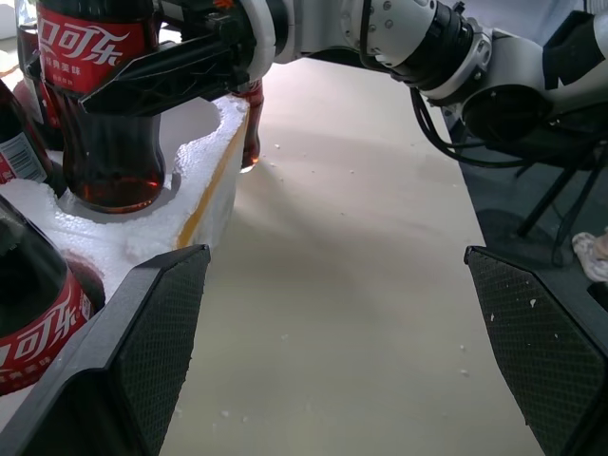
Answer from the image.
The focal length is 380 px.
Can you measure point (556, 319) to point (180, 230)? (in centimetres) -> ~15.0 cm.
Can you measure point (61, 68) to point (18, 231)? (in centimetres) -> ~8.5 cm.
Can you measure point (102, 54) to point (173, 329)? (in centimetres) -> ~13.9 cm.
What's the camera depth reading for point (102, 54)? (in centimetres) -> ~15.8 cm.
